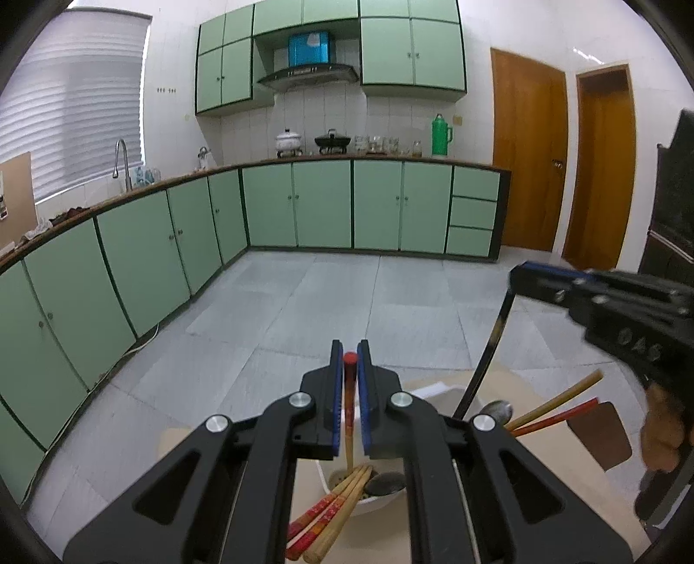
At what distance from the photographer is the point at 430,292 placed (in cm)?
157.1

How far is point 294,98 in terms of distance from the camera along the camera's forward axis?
201.3cm

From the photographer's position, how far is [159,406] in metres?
0.798

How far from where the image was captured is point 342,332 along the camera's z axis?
1.259 meters

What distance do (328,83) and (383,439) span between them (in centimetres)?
256.2

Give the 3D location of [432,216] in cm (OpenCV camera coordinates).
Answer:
(61.5, -49.5, 184.0)

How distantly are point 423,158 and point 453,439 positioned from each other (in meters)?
1.897

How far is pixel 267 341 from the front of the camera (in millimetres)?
1202

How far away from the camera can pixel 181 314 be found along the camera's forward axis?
1.377m

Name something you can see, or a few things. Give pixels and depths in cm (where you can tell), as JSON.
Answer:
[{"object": "leaning chopsticks", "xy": [334, 516]}, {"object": "red-tipped chopstick", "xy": [349, 360], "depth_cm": 10.5}, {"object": "white holder", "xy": [433, 388], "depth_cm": 21.8}, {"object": "spoon", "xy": [385, 482], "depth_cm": 14.5}]

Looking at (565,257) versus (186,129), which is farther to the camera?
(565,257)

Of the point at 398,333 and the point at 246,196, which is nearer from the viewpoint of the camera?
the point at 398,333

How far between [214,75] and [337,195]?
1.648 m

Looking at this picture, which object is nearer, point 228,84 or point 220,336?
point 220,336

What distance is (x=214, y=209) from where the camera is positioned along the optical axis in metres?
1.664

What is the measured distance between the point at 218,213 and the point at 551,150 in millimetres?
3004

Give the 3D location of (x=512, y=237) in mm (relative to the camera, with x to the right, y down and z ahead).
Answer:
(1643, -475, 2288)

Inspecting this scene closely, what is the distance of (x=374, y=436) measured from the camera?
2.65 inches
